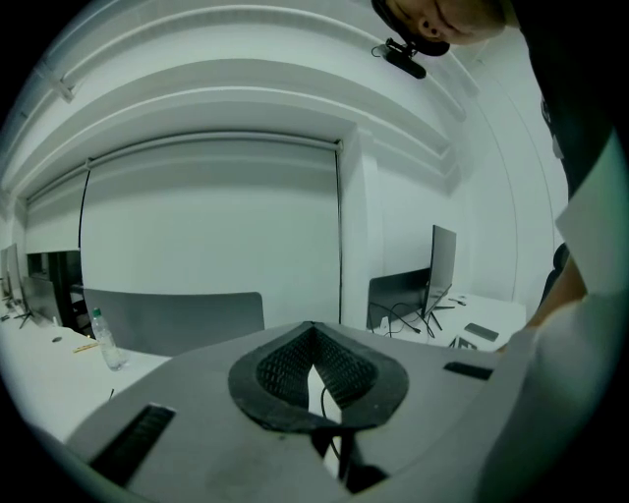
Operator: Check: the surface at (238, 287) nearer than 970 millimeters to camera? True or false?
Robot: true
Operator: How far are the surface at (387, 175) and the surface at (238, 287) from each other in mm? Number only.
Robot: 992
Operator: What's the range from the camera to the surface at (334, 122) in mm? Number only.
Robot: 636
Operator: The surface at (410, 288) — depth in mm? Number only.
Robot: 676
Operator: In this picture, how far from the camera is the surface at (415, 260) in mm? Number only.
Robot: 818
